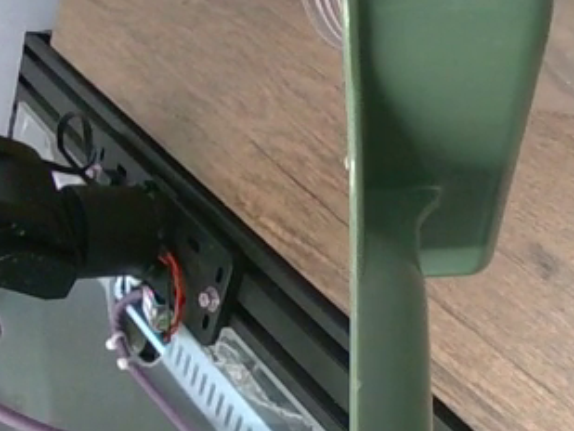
Pixel 255,153 sits deeper in the scene than the scoop located at 443,8, by 0.371 m.
Pixel 441,129 is at a depth of 0.091 m.
The depth of pixel 106,216 is 0.481 m.
By my estimate, pixel 101,387 is 0.616 m from the camera.
Weighing pixel 246,324 against pixel 394,121 for camera distance, the nearer is pixel 394,121.
By my estimate, pixel 439,26 is 0.079 m from the camera.
The distance separating pixel 439,26 and the scoop located at 443,8 is roughly 0.002 m.
